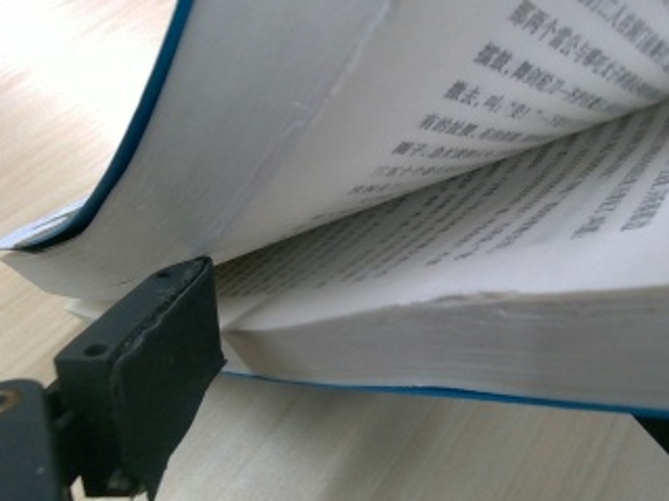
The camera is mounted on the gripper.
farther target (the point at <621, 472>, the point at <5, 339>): The point at <5, 339>
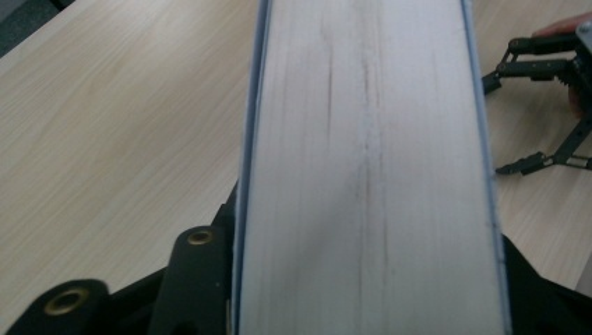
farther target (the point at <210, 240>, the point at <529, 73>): The point at <529, 73>
